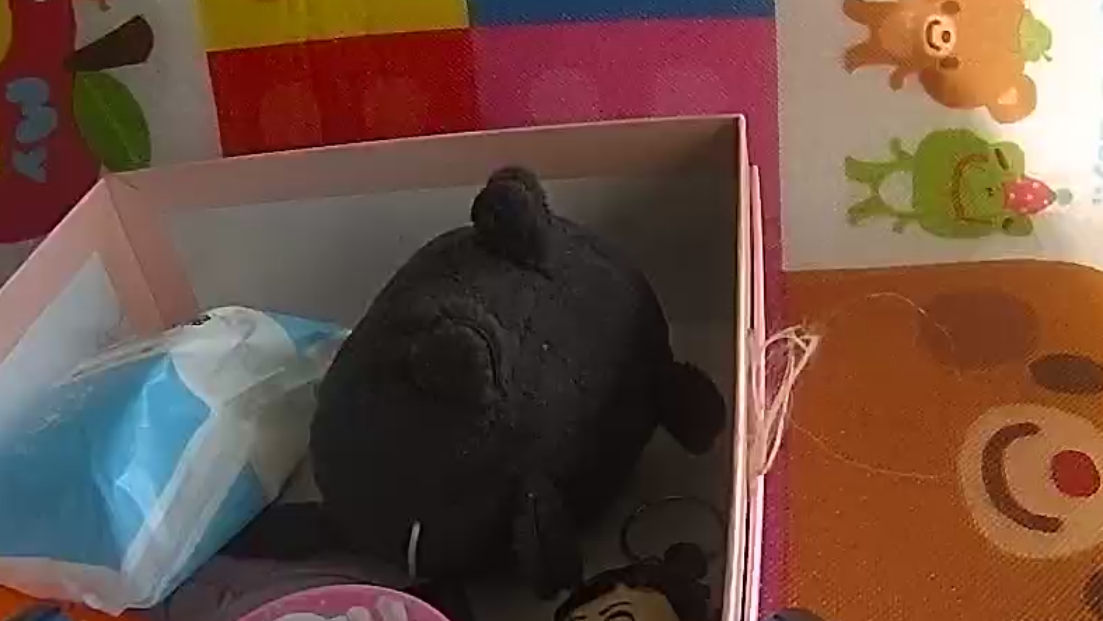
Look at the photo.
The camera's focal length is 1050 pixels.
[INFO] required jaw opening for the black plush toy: 8.6 cm
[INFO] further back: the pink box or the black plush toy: The pink box
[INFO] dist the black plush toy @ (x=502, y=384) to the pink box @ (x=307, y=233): 12.6 cm
